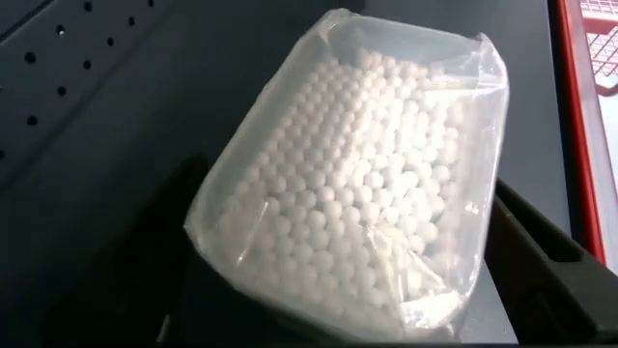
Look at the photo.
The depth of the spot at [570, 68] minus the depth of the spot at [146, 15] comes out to -4 centimeters.
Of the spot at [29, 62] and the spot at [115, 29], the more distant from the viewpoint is the spot at [115, 29].
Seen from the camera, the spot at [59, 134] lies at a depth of 18 centimeters.
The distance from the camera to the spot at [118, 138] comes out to 19 centimeters.
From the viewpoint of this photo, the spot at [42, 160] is 17 centimeters away.
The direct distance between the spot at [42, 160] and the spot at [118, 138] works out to 4 centimeters.
